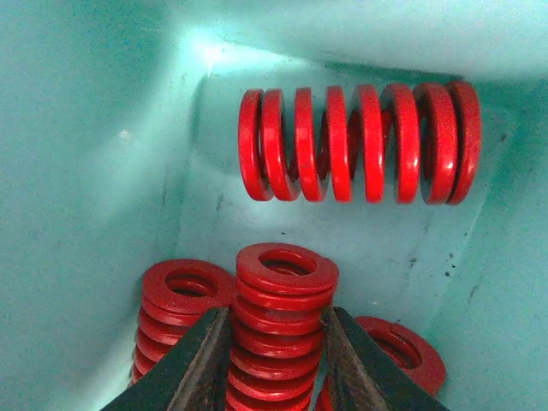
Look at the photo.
Please give the horizontal and the vertical move that line up the jaws with the upright red spring seen at (287, 282). In cm, please. Tell me briefly.
It needs 0.3 cm to the right and 1.9 cm up.
